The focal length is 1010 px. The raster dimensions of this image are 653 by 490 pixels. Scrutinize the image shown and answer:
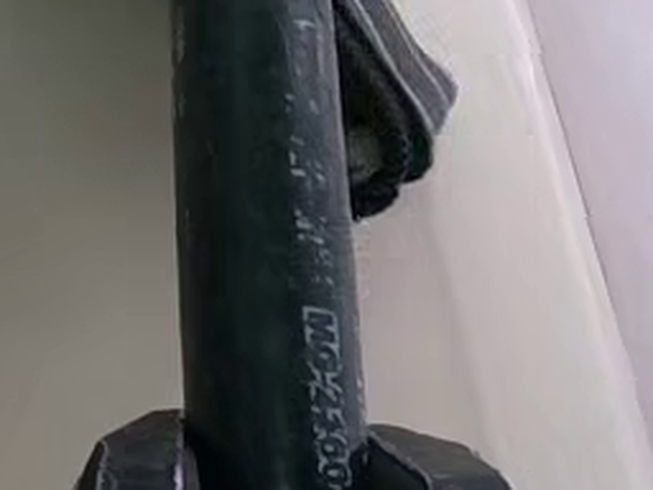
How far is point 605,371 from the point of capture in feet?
0.910

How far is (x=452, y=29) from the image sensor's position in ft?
0.921

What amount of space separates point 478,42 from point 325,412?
21.1 centimetres

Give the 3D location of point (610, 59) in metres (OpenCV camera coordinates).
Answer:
(0.082, -0.053, 0.316)

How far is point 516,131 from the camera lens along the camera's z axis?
284 mm

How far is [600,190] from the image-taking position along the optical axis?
0.972ft

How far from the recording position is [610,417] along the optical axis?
0.273 m

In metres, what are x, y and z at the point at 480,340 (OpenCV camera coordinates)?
(0.037, 0.024, 0.255)

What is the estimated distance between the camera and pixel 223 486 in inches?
3.38

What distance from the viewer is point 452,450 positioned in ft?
0.293

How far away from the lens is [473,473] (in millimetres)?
81

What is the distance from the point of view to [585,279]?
11.14 inches

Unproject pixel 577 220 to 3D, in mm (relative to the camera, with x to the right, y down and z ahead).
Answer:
(67, -6, 287)
